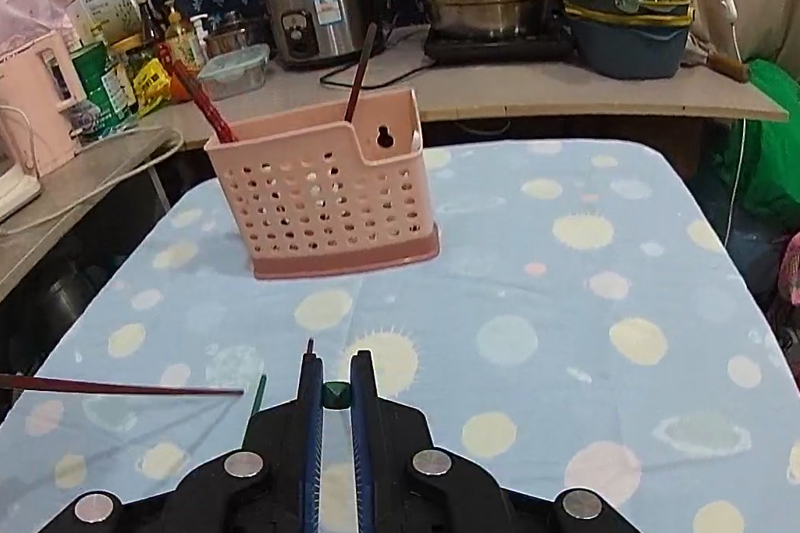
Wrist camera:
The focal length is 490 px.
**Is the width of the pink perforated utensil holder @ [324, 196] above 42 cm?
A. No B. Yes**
A

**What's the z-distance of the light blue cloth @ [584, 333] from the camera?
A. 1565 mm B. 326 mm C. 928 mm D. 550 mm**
B

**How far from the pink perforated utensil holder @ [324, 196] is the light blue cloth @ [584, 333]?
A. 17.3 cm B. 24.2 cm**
B

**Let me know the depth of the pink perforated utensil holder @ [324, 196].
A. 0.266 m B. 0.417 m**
B

